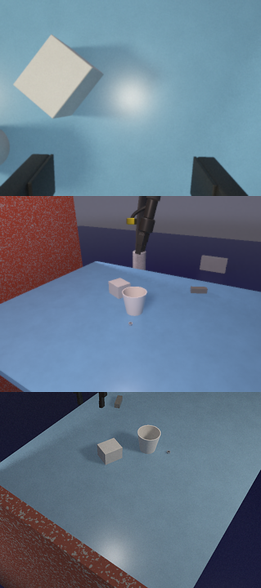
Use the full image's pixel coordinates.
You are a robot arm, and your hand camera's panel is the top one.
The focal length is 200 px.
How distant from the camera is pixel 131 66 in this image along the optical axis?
10.71 inches

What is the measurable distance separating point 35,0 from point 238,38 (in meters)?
0.286

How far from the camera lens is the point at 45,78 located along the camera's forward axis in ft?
0.739

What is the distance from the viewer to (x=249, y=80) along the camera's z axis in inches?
10.10

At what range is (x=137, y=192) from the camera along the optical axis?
26.7 centimetres

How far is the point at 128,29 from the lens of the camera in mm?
273

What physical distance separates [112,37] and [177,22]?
0.090m

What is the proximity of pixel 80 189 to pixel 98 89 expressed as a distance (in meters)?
0.142

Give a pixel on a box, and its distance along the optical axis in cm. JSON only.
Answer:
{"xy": [58, 78], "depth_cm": 22.4}

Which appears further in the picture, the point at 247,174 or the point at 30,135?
the point at 30,135

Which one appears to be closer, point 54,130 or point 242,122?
point 242,122

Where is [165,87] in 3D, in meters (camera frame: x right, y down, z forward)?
(0.047, -0.015, 0.267)

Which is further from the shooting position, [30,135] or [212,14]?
[30,135]

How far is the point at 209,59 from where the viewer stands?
0.262m

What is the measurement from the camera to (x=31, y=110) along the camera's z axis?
285 millimetres

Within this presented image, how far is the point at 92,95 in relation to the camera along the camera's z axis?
0.907 ft

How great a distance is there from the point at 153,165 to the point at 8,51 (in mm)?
262

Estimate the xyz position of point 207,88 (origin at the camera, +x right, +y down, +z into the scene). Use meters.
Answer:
(0.101, -0.013, 0.261)
